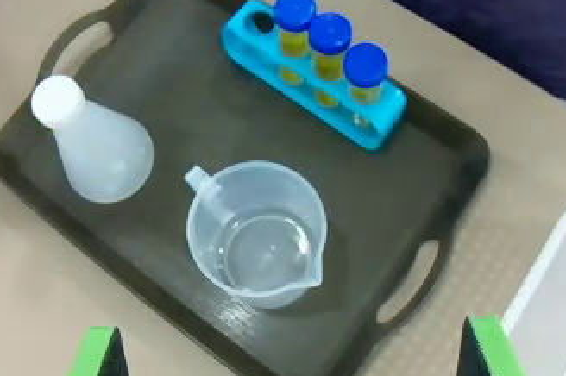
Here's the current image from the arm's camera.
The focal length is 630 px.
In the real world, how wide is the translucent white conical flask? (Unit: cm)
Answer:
6.2 centimeters
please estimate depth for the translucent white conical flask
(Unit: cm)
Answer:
48.3 centimeters
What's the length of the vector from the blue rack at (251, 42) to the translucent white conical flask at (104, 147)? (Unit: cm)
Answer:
15.6 centimeters
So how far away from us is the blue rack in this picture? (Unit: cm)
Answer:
53.8 centimeters
